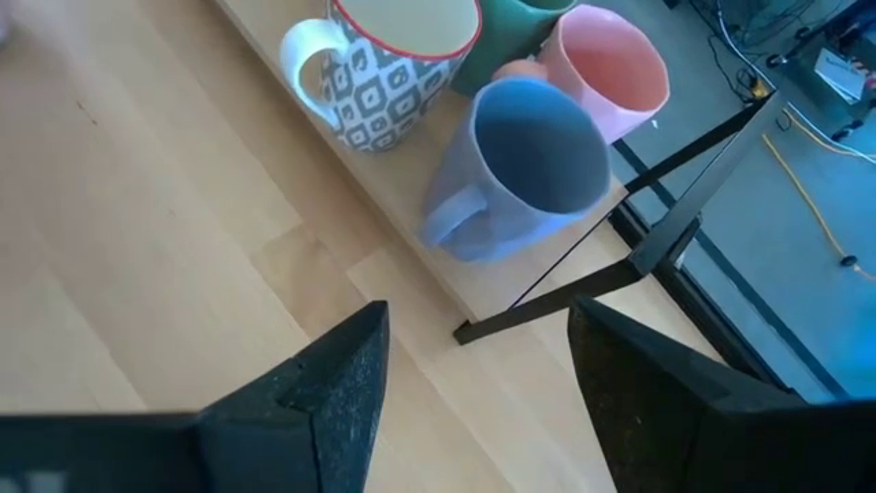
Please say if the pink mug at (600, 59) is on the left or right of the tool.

Right.

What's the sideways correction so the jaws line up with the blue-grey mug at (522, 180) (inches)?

Right by 1.7 inches.

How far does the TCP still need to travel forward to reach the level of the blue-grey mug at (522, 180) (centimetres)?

~19.2 centimetres.

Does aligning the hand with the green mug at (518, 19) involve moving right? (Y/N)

Y.

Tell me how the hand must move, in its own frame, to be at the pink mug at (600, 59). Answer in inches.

Right by 4.0 inches, up by 2.8 inches, forward by 9.8 inches.

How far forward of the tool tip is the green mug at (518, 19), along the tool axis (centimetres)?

~22.6 centimetres.

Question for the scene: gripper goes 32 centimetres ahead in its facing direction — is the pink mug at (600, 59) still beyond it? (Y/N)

N.

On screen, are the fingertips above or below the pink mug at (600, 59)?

Below.

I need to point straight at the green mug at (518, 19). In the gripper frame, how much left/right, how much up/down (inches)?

Right by 1.5 inches, up by 3.7 inches.

